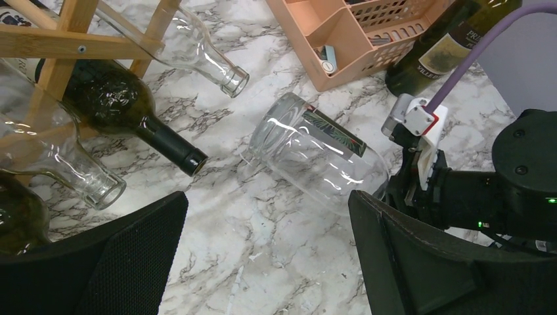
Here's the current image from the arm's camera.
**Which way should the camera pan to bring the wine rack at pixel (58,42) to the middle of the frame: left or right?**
left

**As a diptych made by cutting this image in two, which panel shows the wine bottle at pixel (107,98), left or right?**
left

